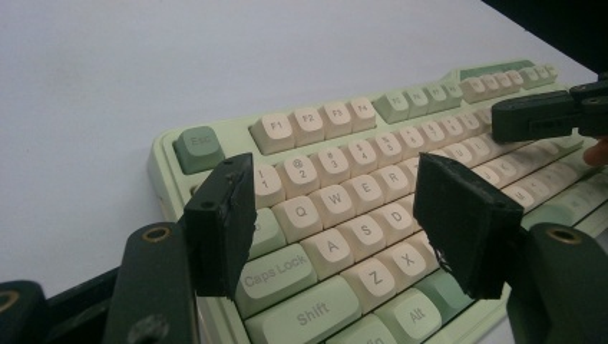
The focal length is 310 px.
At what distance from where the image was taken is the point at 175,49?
0.790 ft

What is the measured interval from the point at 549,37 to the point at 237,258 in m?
0.688

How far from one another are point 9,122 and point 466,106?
0.286 m

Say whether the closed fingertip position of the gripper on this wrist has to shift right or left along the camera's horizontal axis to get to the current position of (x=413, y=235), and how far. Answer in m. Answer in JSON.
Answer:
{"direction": "right", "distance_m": 0.041}

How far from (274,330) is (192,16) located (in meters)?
0.275

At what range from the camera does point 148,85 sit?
0.209m

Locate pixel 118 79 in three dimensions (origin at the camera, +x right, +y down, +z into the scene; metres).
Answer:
(-0.123, -0.062, 0.205)

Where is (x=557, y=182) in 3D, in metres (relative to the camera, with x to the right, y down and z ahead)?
(0.158, 0.007, 0.193)

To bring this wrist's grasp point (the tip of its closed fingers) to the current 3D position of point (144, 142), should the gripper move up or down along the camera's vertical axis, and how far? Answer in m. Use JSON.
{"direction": "up", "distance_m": 0.019}

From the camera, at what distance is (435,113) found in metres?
0.210

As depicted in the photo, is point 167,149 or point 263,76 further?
point 263,76

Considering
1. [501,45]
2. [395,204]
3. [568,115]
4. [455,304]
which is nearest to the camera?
[455,304]

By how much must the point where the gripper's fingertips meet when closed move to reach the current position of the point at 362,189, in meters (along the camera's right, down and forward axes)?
(0.018, 0.007, 0.038)

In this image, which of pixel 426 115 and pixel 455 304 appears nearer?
pixel 455 304

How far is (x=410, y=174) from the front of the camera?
0.165m

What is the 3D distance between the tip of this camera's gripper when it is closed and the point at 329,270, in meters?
0.038

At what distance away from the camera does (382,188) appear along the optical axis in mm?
156

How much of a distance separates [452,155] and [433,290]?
0.284 feet

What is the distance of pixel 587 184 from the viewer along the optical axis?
20.2cm

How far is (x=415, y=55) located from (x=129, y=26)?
27.2 centimetres

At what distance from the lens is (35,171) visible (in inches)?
5.95

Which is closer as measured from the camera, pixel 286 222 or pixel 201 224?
pixel 201 224

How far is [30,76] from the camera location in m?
0.189

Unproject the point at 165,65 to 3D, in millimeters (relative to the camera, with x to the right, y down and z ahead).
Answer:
(-101, -78, 226)

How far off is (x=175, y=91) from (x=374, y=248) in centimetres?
16.6

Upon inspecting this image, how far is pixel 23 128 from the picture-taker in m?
0.165

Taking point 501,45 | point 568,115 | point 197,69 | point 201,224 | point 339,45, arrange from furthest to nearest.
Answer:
1. point 501,45
2. point 339,45
3. point 197,69
4. point 568,115
5. point 201,224
